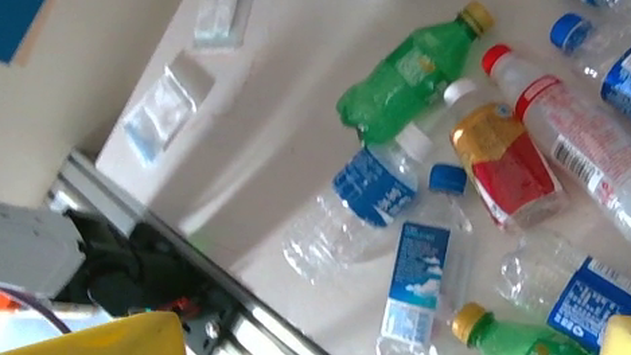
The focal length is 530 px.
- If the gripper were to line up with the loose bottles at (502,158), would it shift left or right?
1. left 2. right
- 2
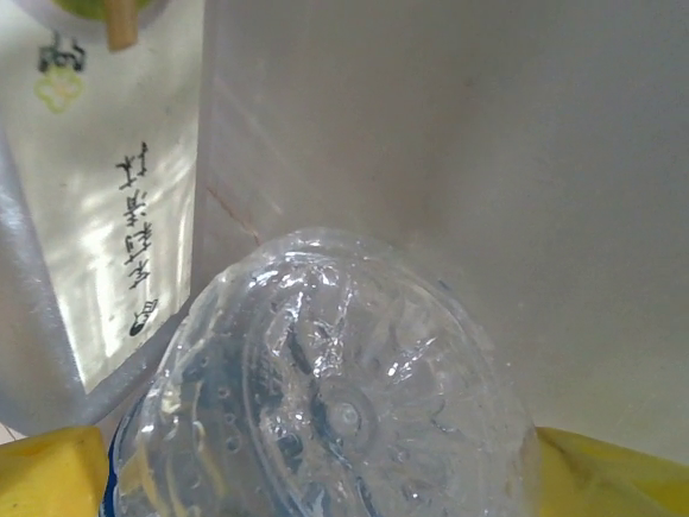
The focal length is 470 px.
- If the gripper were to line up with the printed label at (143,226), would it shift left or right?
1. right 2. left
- 2
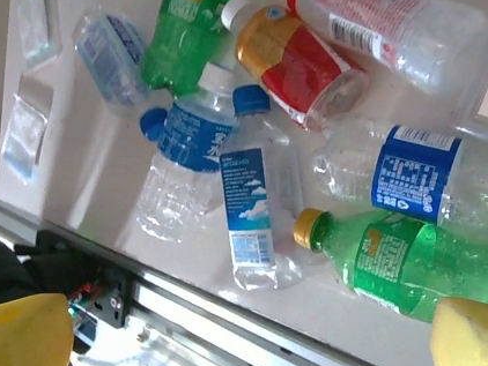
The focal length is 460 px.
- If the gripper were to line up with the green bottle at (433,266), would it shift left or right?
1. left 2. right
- 2
